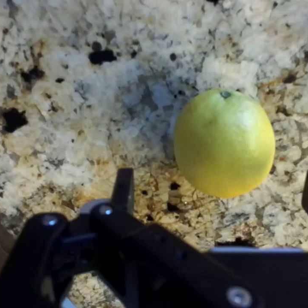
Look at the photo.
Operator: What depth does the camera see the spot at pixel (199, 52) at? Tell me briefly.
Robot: It's 0.197 m away.
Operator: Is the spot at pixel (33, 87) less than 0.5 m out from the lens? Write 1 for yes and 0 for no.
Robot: 1
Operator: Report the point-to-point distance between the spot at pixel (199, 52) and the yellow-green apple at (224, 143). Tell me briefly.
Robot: My estimate is 0.071 m.
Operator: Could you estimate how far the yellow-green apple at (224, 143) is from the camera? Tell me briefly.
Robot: I'd say 0.159 m.
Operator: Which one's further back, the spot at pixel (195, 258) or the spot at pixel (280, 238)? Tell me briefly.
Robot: The spot at pixel (280, 238) is deeper.
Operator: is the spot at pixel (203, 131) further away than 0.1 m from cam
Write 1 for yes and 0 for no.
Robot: 1
